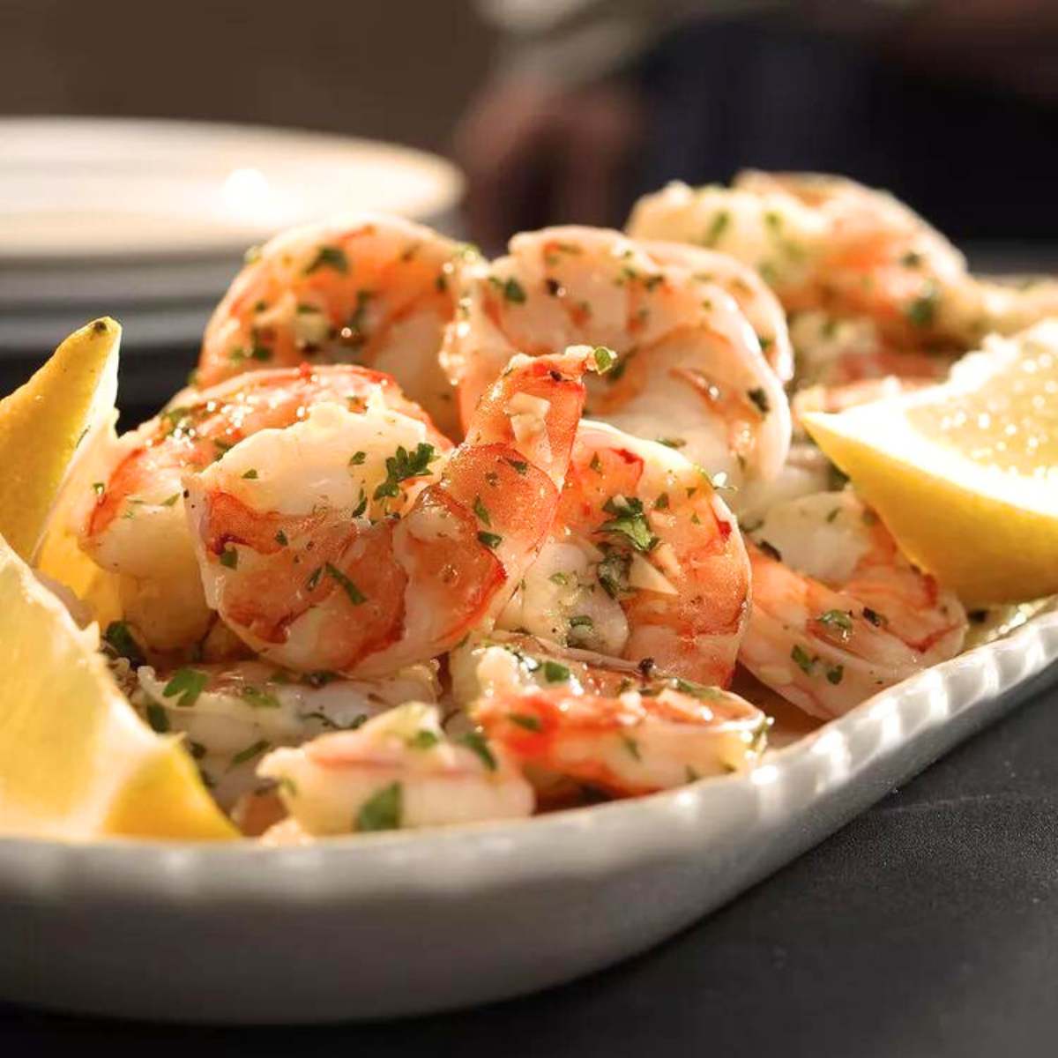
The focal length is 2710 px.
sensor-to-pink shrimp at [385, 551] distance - 37.1 cm
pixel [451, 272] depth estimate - 46.7 cm
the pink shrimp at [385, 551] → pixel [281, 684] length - 2.3 cm
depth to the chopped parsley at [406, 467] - 38.2 cm
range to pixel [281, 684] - 37.3 cm
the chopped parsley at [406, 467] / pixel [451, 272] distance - 9.3 cm
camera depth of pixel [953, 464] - 44.0 cm
